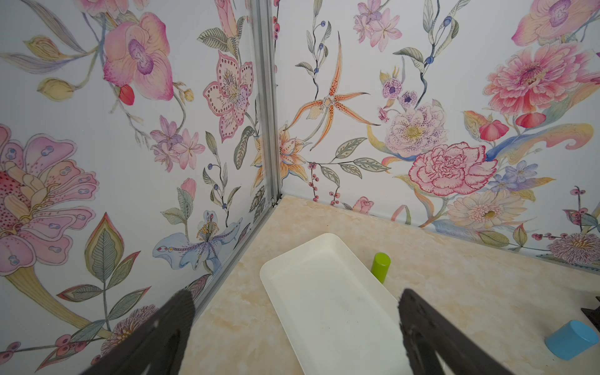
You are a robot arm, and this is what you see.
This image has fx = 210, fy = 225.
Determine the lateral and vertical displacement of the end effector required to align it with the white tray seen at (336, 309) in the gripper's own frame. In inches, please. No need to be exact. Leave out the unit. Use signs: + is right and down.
3, 11

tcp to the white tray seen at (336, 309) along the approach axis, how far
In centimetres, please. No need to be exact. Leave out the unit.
18

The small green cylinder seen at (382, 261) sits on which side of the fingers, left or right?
right

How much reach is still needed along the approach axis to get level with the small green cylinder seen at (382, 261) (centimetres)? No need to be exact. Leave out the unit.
23

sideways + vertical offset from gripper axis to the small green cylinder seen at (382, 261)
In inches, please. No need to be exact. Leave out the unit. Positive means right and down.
6, 9

